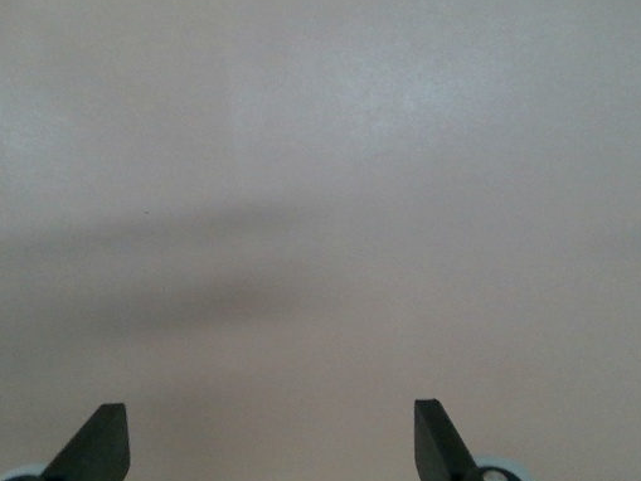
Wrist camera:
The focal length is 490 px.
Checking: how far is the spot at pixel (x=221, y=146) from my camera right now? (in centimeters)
54.5
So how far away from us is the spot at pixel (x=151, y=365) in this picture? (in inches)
23.6
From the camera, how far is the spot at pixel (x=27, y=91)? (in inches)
20.8
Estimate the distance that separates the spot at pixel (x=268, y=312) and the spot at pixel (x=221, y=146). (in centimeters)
20.3
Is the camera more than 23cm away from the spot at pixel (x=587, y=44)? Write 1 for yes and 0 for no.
1
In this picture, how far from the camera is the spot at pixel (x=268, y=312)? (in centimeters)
58.6
